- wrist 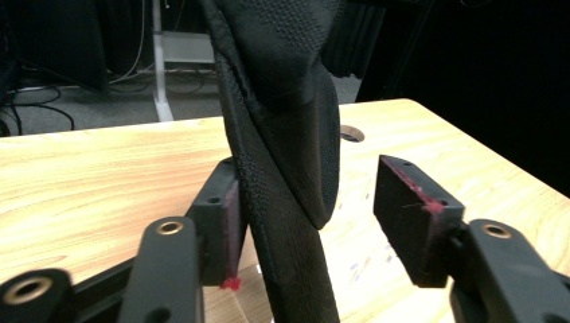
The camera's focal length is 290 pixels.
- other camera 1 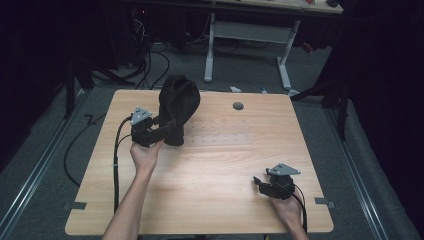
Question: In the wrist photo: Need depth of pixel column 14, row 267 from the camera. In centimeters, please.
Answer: 22.3 cm

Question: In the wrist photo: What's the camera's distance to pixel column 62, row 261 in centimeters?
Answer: 24.9 cm

